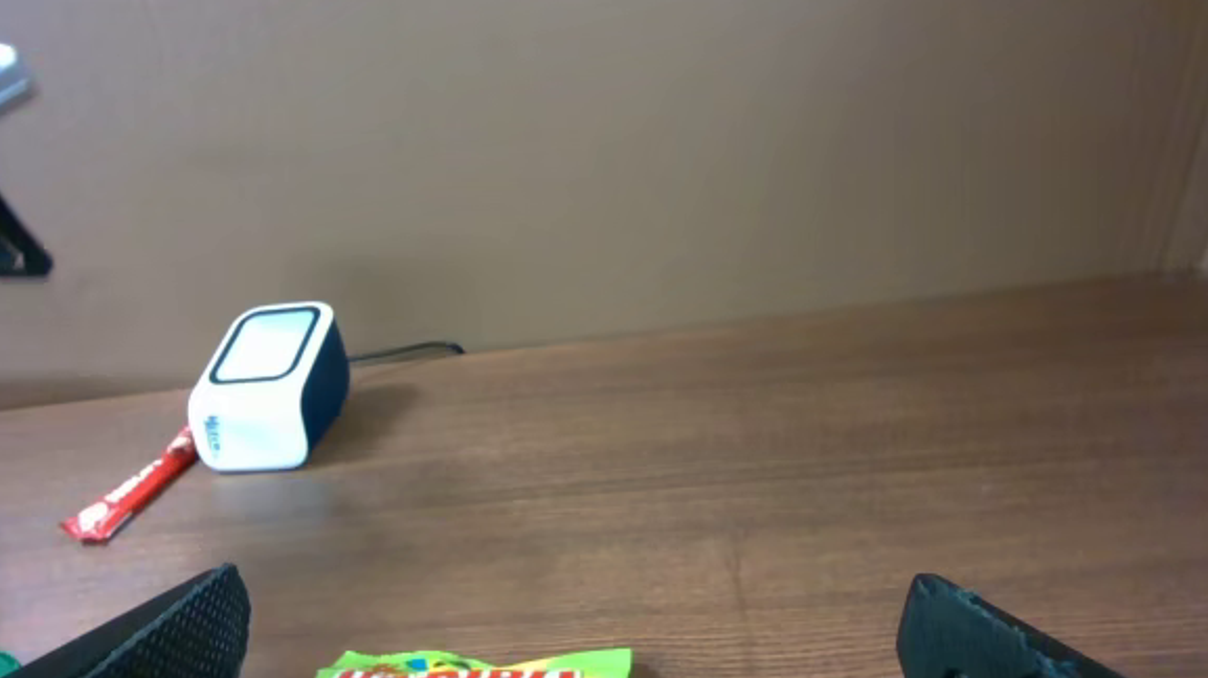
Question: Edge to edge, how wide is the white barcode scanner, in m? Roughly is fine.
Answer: about 0.11m

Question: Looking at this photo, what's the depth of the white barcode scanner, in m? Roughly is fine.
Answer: about 0.48m

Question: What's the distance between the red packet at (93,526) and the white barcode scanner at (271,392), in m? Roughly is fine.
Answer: about 0.14m

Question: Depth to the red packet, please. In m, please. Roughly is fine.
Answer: about 0.45m

